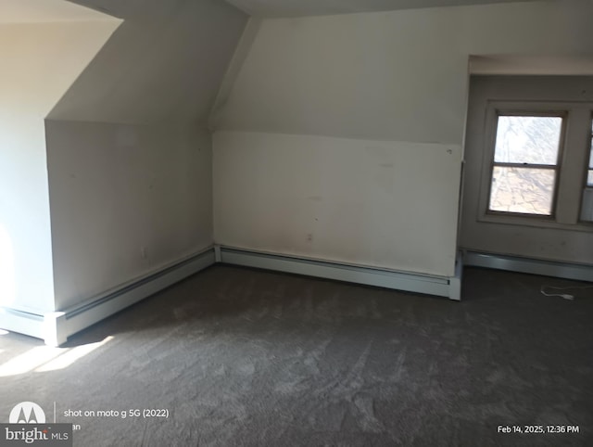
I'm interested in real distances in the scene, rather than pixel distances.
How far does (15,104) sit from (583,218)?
191 inches

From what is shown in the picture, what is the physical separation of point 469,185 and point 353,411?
3.18m

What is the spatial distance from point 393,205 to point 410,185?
0.75 feet

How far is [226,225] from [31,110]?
2296 millimetres

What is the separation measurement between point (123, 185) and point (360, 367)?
2205mm

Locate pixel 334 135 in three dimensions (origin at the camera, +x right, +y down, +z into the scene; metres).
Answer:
(0.35, -0.79, 4.20)

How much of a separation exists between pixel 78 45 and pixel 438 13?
7.63 feet

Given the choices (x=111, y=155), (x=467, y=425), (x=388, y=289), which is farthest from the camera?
(x=388, y=289)

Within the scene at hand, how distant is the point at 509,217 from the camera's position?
15.6 ft

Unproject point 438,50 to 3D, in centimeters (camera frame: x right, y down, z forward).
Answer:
(102, -123, 330)

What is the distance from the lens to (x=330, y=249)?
4430mm

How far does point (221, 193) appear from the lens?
479 centimetres

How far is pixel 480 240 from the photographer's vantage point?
16.0 feet

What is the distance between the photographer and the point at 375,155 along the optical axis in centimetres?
409

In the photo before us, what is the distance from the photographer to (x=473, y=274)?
461 centimetres

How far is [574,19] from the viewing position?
296cm

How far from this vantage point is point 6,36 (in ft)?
9.41

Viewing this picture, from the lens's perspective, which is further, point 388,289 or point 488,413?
point 388,289

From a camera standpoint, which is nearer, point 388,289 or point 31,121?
point 31,121

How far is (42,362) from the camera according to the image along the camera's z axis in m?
2.81

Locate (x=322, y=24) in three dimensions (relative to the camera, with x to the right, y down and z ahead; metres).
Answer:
(0.19, -1.47, 3.42)

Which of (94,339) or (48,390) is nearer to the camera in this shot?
(48,390)

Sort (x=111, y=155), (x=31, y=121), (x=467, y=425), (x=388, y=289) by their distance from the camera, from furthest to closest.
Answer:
(x=388, y=289) > (x=111, y=155) > (x=31, y=121) > (x=467, y=425)
